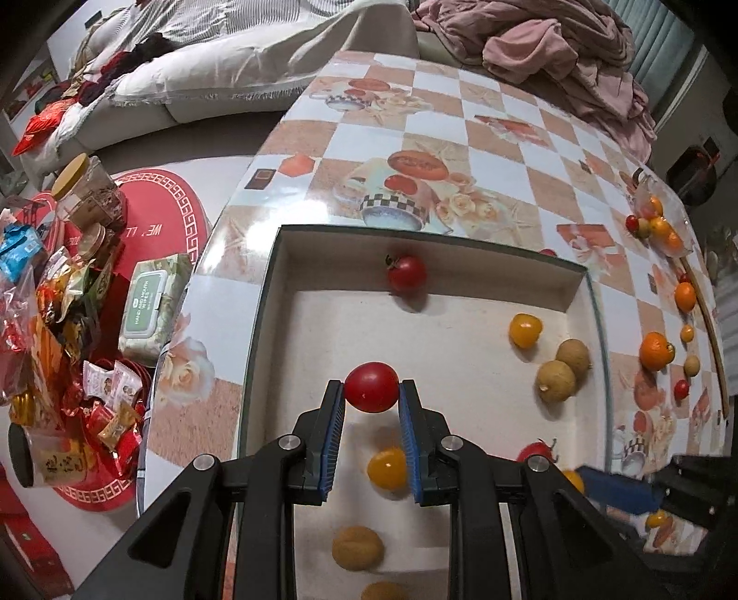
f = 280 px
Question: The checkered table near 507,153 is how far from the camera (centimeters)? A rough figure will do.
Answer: 24 cm

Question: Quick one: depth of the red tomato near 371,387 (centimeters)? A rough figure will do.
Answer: 11 cm

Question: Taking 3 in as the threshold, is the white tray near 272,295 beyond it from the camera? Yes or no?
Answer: Yes

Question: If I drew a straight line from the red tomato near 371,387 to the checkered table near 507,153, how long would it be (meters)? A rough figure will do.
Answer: 0.28 m

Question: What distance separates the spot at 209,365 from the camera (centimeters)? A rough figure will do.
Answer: 15 cm

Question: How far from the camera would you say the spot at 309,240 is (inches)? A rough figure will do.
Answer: 6 in

